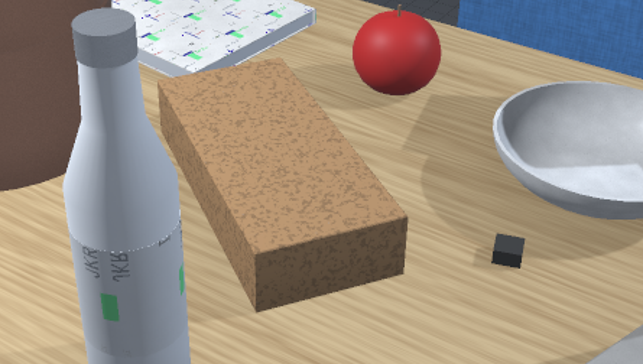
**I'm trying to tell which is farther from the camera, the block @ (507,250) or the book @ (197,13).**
The book.

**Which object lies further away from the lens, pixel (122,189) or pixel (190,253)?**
Pixel (190,253).

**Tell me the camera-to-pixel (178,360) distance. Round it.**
23 inches.

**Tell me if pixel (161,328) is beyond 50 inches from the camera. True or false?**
False.

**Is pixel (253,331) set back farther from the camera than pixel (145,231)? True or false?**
True.

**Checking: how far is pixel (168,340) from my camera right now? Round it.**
22 inches.

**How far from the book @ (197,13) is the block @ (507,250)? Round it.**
17 inches.

